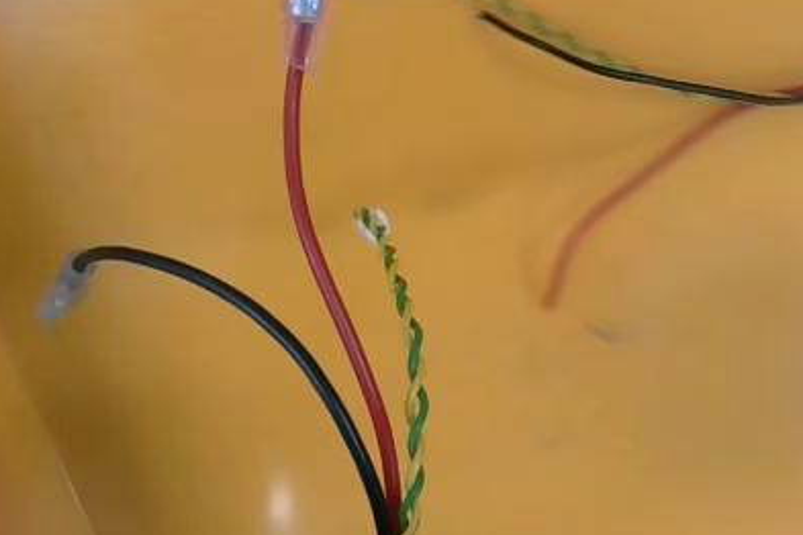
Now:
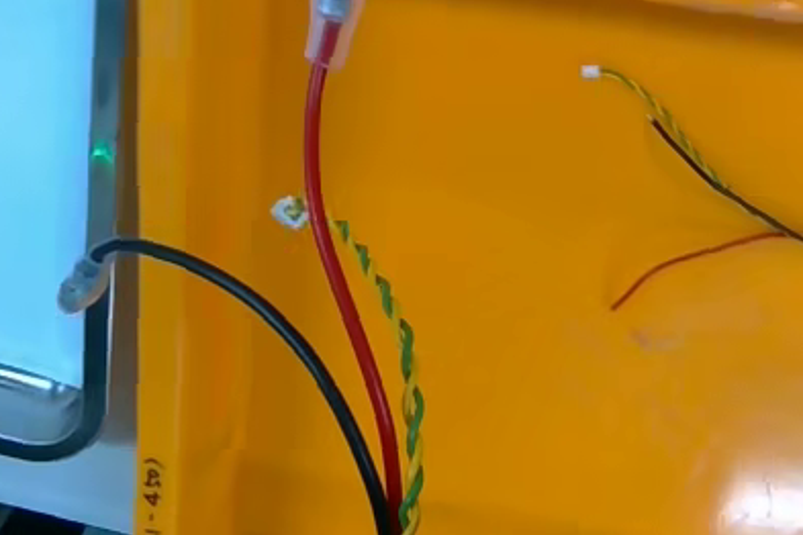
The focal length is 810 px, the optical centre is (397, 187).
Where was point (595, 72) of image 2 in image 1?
out of view
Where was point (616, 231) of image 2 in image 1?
[504, 196]
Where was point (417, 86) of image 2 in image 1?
[134, 102]
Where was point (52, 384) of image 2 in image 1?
out of view
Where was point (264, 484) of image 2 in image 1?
out of view
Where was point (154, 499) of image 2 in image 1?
out of view
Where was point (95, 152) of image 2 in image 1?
out of view
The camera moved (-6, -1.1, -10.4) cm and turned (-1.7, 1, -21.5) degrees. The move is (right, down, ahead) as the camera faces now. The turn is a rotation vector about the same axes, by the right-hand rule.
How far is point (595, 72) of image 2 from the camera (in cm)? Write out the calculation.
Same point in image 1: out of view, so can't triangulate
Depth by eye ≈ 28.0 cm
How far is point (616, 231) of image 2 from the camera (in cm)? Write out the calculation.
Same point in image 1: (504, 196)
Lens distortion: small
Without the rotation = (504, 196) rotated by (1.7, -1, 21.5) degrees = (484, 208)
Disparity in x = 484 - 616 = -132 px
Pixels from centre = 484 - 397 = 87 px
Depth = (focal length · move right - pixels from centre · move ahead) / disparity = (810 · (-6) - 87 · (-10.4)) / (-132) = (-4860 - (-904.8)) / (-132) = -3955.2 / (-132) = 30.0 cm
